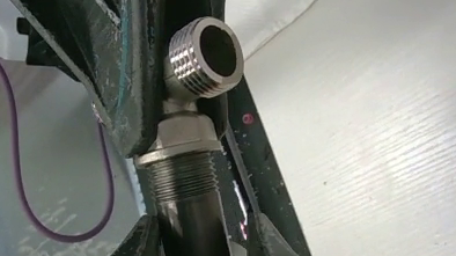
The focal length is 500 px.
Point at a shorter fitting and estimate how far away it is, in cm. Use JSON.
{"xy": [204, 60], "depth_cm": 12.6}
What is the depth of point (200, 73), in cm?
12.6
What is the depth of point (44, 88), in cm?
66.5
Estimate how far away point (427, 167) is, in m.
0.32
